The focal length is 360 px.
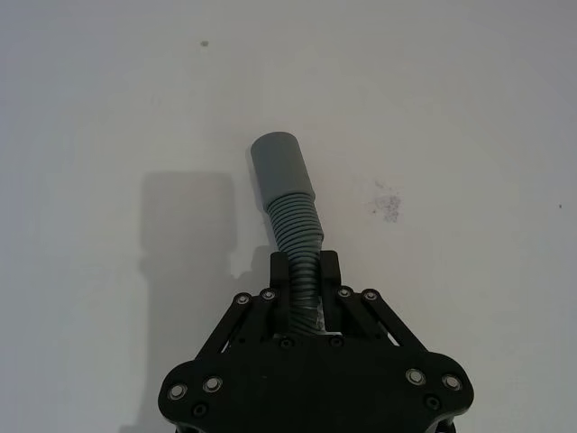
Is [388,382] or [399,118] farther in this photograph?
[399,118]

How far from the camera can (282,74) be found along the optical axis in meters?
0.219

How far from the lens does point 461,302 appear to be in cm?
18.5

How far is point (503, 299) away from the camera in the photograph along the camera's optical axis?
0.619ft

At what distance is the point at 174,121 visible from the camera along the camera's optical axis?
198 mm

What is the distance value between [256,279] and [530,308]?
5.82 inches

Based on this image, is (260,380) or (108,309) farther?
(108,309)

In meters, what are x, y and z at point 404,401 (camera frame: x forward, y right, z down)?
(0.096, 0.031, 0.050)

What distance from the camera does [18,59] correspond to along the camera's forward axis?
0.211 meters

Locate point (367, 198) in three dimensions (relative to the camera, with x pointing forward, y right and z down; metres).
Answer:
(0.199, 0.043, -0.010)

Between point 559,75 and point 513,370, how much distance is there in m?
0.208

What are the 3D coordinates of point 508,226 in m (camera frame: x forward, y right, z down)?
(0.204, 0.127, 0.006)

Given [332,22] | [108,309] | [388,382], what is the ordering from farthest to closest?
1. [332,22]
2. [108,309]
3. [388,382]

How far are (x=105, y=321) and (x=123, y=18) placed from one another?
0.631ft

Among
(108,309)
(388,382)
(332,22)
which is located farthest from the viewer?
(332,22)

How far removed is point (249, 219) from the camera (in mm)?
186

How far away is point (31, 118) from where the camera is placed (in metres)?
0.194

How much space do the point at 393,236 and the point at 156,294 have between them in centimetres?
12.6

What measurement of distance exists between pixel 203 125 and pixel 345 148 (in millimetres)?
83

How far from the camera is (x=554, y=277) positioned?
197 millimetres

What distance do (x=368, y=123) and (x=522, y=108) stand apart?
0.110 metres

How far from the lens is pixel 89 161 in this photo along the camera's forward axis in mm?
185

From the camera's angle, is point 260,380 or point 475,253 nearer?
point 260,380
